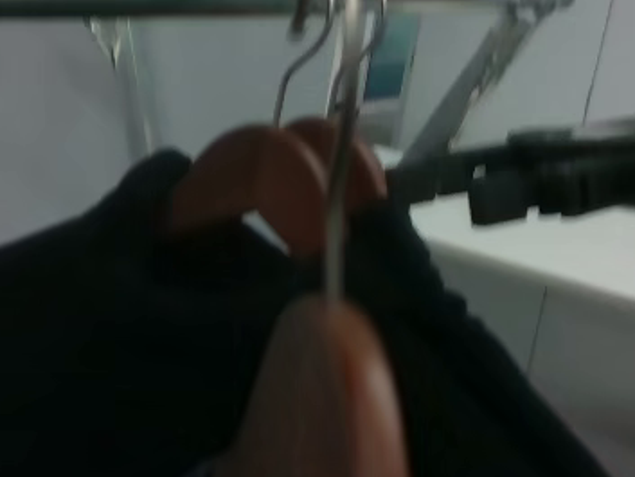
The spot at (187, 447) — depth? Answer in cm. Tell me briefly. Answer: Around 48.8 cm.
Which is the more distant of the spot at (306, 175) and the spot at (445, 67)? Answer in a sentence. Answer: The spot at (445, 67) is further.
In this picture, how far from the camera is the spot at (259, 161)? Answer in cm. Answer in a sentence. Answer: It's roughly 51.9 cm from the lens.
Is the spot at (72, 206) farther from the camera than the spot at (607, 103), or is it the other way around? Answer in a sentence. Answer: It's the spot at (607, 103).
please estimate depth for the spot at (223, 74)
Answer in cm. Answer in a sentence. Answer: I'd say 104.3 cm.
